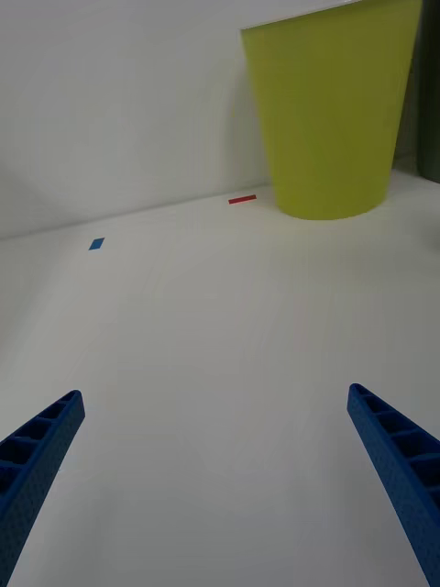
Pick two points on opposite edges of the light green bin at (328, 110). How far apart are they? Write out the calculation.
Actual span ≈ 23.3 cm
Opposite edges: (329, 7), (366, 211)
Span in the image = √((366 - 329)² + (211 - 7)²) = 207 px
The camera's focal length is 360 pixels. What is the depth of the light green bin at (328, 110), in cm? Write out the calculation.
Distance = focal length × actual span / span in the image = 360 × 23.3 / 207 = 40.5 cm
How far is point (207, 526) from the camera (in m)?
0.21
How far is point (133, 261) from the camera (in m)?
0.50
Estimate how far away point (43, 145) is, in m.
0.58
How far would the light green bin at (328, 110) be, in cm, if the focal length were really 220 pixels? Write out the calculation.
Distance = focal length × actual span / span in the image = 220 × 23.3 / 207 = 24.8 cm
